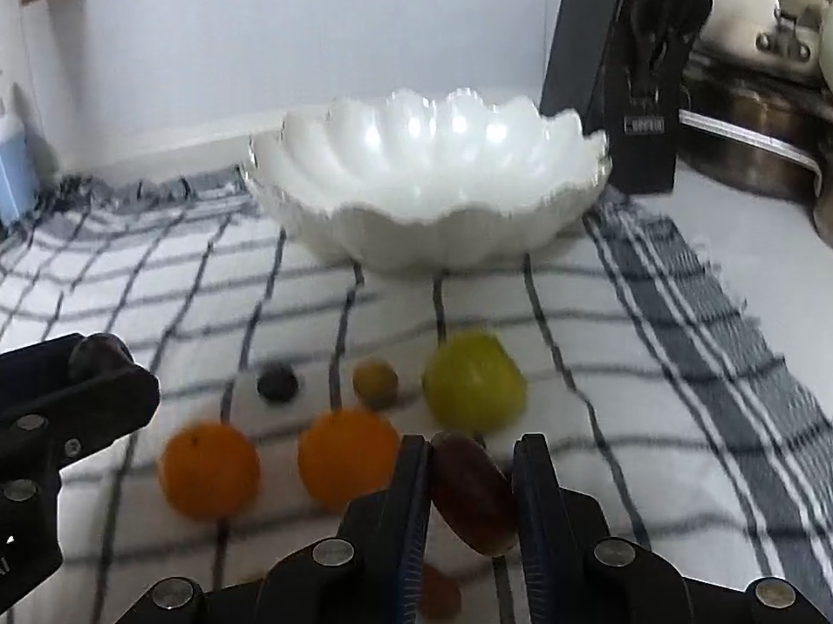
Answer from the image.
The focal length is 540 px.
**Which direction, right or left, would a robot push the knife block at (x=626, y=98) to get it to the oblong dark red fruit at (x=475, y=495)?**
left

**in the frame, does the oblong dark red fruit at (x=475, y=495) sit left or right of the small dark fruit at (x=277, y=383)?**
right

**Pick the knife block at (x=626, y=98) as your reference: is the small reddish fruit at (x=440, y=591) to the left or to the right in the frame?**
left

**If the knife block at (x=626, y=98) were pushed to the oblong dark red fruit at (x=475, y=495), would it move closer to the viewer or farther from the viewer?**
closer

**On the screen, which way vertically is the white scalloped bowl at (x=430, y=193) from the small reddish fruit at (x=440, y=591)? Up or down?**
up

